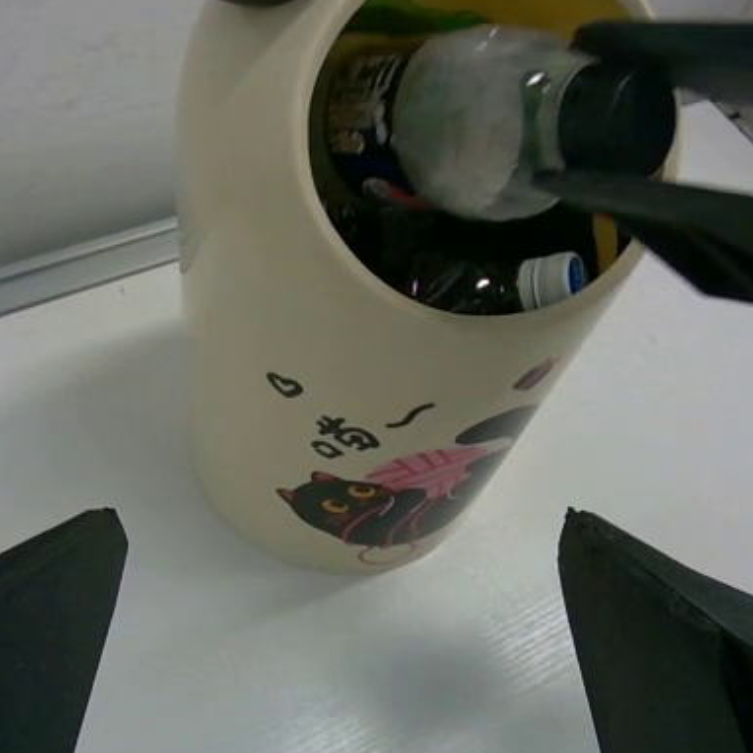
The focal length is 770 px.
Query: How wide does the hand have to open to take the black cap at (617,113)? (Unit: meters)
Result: A gripper closing on the black cap at (617,113) needs an opening of about 0.032 meters.
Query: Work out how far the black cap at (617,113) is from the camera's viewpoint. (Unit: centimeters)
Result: The estimated depth of the black cap at (617,113) from the camera is 20.0 centimeters.
